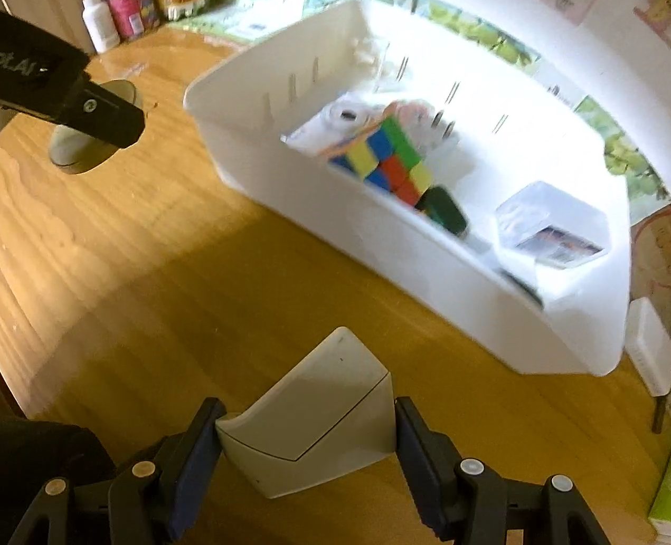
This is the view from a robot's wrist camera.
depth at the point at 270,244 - 222 millimetres
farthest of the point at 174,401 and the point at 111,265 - the point at 111,265
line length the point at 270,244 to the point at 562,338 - 191 millimetres
